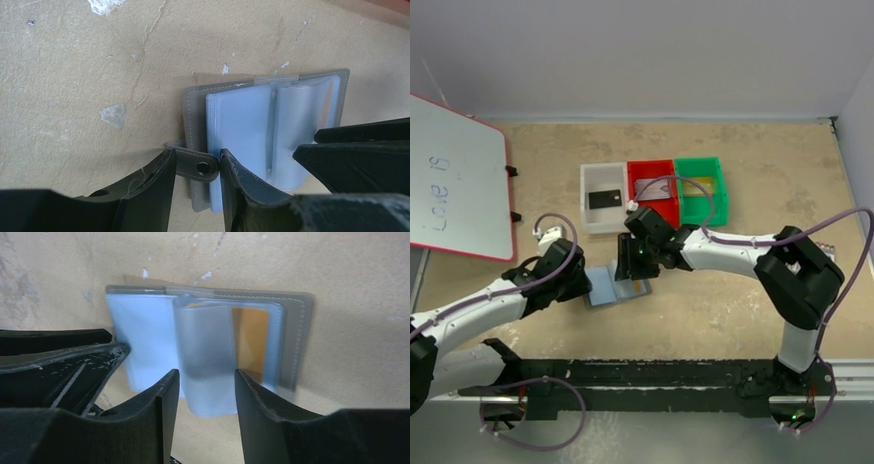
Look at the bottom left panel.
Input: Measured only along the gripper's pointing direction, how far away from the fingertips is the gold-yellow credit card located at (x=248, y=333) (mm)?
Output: 15 mm
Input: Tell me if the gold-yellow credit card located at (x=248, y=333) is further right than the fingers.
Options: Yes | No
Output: Yes
